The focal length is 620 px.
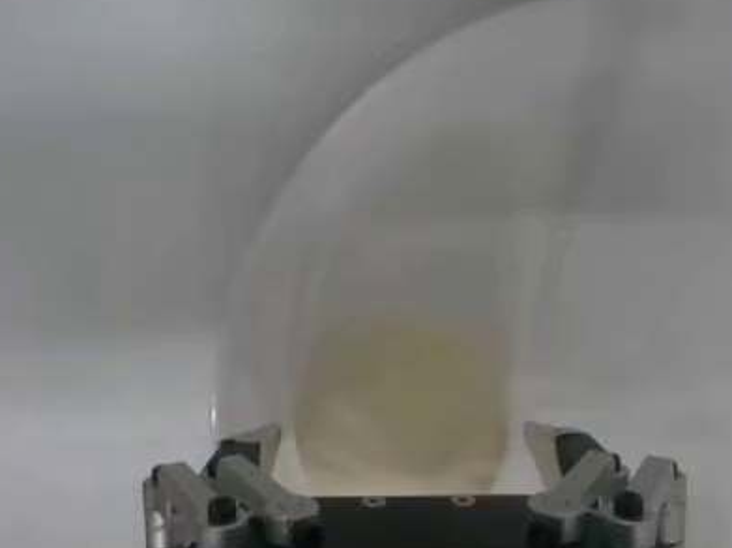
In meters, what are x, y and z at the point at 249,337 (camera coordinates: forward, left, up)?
(0.223, 0.042, -0.023)

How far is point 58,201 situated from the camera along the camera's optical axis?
236 millimetres

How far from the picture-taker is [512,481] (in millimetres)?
238

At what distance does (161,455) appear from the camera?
0.241 metres

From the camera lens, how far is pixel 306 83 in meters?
0.233

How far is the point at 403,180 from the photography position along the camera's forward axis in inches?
8.69

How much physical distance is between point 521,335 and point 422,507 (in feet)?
0.310

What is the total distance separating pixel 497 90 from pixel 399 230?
0.195 feet

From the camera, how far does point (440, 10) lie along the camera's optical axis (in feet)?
0.760

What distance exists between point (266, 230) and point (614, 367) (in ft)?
0.466

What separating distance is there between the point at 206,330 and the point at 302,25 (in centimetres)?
12.0

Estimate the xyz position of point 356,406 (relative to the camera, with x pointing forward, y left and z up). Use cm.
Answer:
(23.2, 0.3, -5.0)

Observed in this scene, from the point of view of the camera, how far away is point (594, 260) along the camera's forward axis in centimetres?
23.2

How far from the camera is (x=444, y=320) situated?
0.232 meters
